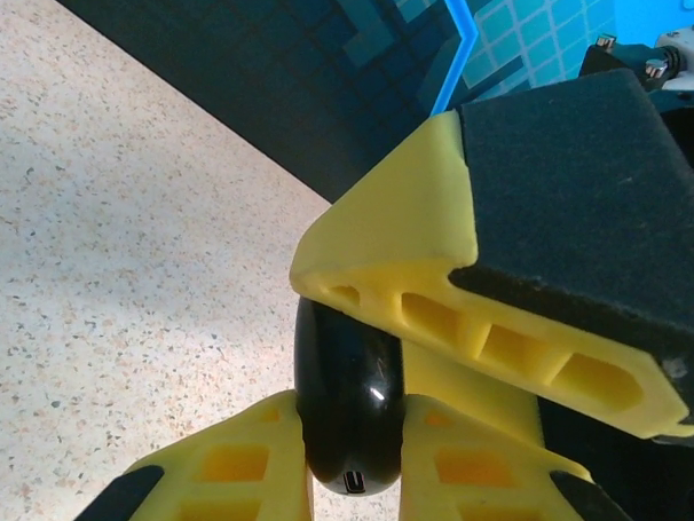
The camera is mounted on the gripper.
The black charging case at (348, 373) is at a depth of 0.074 m.
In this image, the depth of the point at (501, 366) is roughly 0.069 m.
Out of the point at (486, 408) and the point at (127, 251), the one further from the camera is the point at (127, 251).
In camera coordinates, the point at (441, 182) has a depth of 0.065 m.
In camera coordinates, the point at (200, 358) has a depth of 0.272 m.
